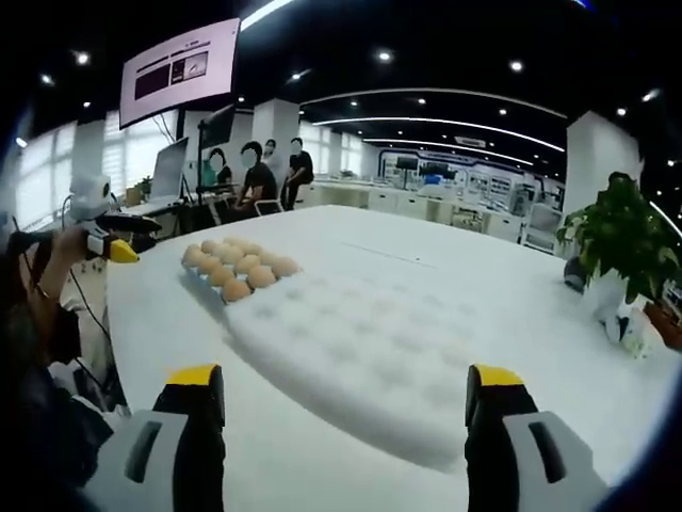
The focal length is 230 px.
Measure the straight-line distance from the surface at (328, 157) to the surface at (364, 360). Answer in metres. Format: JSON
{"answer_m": 6.28}
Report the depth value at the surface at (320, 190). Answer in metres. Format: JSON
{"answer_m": 3.31}
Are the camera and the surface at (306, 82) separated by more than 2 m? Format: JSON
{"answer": true}
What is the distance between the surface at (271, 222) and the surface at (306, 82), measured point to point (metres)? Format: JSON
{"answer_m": 4.06}
